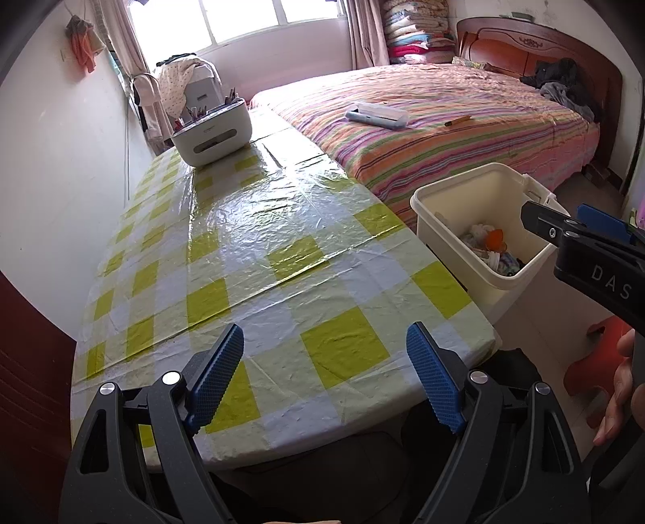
Prompt: distance from camera to the point at (x=518, y=342)?
Response: 532 mm

Prompt: For this image, is the white caddy at (x=213, y=132) less than 200 mm away from the camera?
Response: No

Prompt: Please report the distance between the lens and the table at (x=282, y=250).
Response: 281 mm

Prompt: How far is the point at (x=348, y=94) located from the table at (x=282, y=250)?
Response: 756 mm

Prompt: What's the as-the-crow-flies distance from the white caddy at (x=213, y=132) to the bin at (x=463, y=189)?
Response: 522 mm

